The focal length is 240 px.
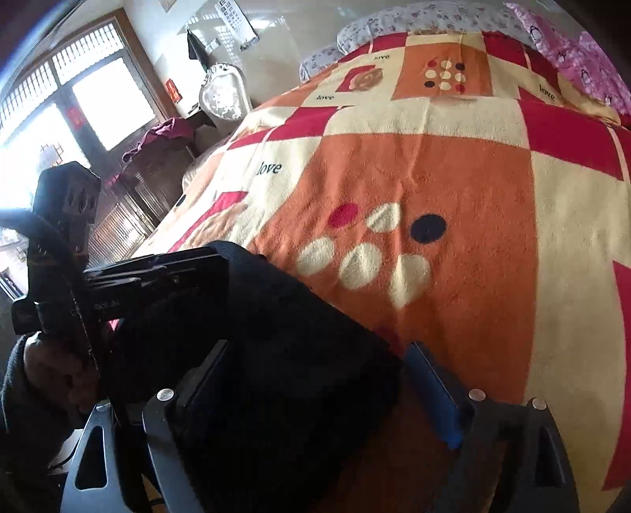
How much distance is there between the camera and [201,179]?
17.38 inches

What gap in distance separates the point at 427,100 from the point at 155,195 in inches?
72.84

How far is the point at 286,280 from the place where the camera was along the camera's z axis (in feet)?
0.485

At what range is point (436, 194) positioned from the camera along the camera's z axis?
0.172 metres

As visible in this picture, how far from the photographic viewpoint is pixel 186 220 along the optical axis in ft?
1.199

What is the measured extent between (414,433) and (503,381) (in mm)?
48

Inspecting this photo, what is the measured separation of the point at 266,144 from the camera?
343 millimetres

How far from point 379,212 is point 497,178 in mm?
111

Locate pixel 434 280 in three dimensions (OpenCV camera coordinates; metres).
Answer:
(0.068, 0.000, 0.130)

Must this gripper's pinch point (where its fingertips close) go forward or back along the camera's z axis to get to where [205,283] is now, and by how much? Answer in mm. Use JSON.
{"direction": "forward", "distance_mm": 22}

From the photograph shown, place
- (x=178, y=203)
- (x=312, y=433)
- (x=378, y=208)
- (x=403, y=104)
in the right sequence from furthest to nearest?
(x=178, y=203) → (x=403, y=104) → (x=378, y=208) → (x=312, y=433)

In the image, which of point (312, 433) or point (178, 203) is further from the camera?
point (178, 203)

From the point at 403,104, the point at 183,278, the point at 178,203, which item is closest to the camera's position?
the point at 183,278

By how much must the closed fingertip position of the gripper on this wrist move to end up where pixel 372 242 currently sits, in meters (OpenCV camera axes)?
(0.038, -0.063, 0.038)

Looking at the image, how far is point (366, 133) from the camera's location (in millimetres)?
238

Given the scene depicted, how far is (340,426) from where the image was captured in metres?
0.094

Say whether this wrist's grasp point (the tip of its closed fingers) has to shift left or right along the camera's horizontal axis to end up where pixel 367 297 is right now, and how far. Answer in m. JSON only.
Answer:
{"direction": "right", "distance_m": 0.029}

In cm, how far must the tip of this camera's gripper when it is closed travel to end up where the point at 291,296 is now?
3.3

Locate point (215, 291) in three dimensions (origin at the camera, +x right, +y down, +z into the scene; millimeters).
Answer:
(-68, 8, 153)

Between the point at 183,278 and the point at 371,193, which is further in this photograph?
the point at 371,193

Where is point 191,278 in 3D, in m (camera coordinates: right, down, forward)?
(-0.081, -0.001, 0.143)

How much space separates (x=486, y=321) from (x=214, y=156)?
0.552 metres

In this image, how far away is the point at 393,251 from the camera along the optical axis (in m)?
0.156

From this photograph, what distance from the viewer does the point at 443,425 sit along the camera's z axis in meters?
0.068

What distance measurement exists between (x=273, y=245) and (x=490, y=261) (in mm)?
172

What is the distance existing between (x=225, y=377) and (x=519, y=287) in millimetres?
161

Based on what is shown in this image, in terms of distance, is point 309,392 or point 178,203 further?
point 178,203
